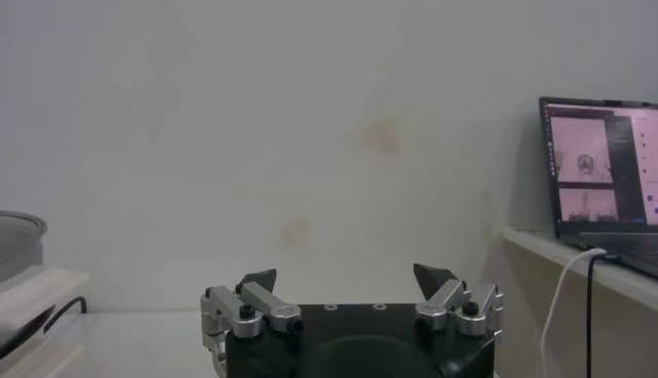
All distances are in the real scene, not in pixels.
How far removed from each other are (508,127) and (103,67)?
69.8 cm

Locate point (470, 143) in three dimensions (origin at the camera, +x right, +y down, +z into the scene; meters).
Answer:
(0.256, -0.096, 0.622)

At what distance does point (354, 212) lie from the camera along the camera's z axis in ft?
2.01

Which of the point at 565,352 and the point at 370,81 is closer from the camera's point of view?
the point at 370,81

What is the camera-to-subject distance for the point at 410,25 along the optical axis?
57.2 cm

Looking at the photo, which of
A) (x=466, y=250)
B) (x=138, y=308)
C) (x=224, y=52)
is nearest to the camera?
(x=224, y=52)

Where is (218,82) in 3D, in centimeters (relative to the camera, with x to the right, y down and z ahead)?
(-18.4, -18.3, 54.8)

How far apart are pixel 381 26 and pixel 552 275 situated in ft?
1.96

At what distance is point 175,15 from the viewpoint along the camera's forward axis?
1.719 ft

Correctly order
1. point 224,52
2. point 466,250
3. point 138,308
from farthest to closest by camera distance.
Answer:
point 466,250 > point 138,308 > point 224,52

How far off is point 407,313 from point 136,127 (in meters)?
0.55

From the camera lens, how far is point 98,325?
0.54 m

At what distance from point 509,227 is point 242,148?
1.726 feet

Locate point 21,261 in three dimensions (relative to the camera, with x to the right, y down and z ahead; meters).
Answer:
(-0.240, 0.051, 0.259)

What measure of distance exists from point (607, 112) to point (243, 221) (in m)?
0.69

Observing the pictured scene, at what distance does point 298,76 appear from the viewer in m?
0.56

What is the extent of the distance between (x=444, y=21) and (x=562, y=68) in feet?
0.81

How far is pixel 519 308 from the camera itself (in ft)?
2.28

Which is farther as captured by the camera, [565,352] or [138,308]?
[565,352]

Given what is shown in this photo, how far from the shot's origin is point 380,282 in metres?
0.64

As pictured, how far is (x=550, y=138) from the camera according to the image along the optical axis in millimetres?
599

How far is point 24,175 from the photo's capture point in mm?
535
